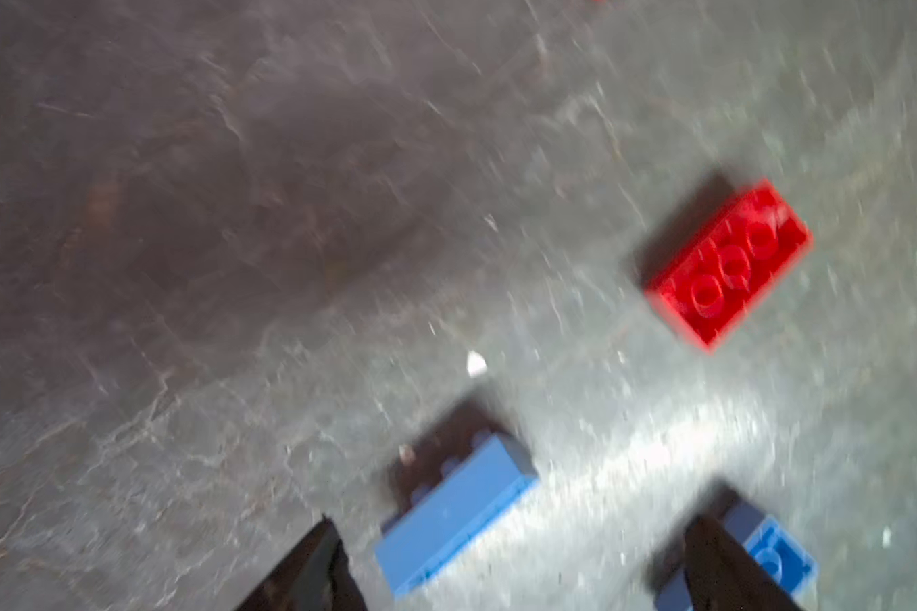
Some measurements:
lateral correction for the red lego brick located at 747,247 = right
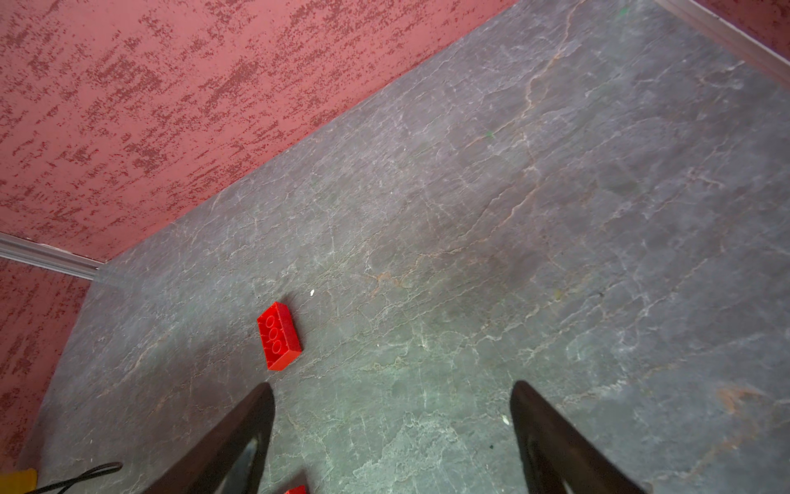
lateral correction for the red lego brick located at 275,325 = left
